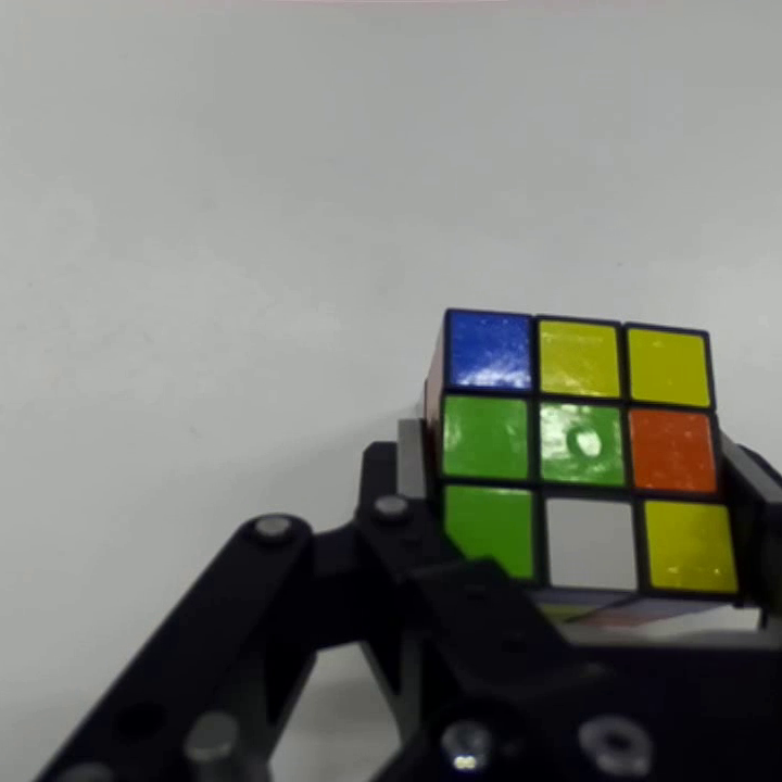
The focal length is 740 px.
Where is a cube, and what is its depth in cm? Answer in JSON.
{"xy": [688, 525], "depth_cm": 14.2}
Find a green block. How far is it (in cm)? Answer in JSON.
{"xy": [484, 421], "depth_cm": 14.6}
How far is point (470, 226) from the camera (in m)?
0.211
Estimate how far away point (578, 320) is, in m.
0.157
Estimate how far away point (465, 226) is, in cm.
21.1
